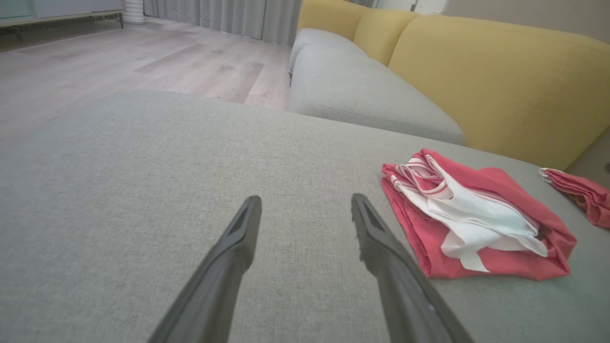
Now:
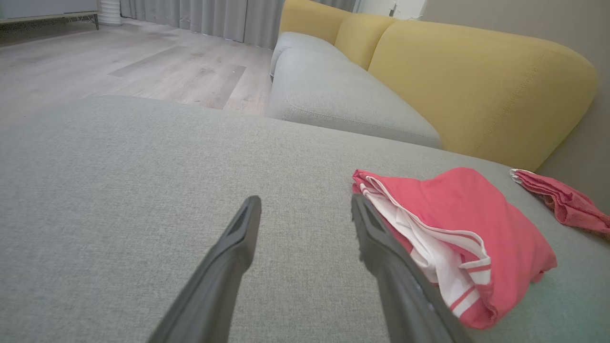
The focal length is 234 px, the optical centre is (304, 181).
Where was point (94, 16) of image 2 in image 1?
[119, 15]
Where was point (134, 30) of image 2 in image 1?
[157, 28]
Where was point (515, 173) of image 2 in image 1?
[545, 172]
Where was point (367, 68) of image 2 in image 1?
[387, 64]
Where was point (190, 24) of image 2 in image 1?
[210, 21]
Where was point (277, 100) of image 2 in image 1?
[299, 96]
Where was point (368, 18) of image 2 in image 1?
[388, 13]
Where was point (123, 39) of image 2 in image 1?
[147, 37]
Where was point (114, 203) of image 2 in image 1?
[157, 189]
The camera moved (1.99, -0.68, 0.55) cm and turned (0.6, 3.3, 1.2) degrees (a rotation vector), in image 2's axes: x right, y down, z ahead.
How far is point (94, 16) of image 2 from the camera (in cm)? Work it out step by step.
Match in image 1: (119, 15)
Lens distortion: too large to triangulate
Depth ≈ 213.5 cm
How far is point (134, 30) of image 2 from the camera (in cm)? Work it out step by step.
Match in image 1: (157, 28)
Lens distortion: too large to triangulate
Depth ≈ 245.8 cm
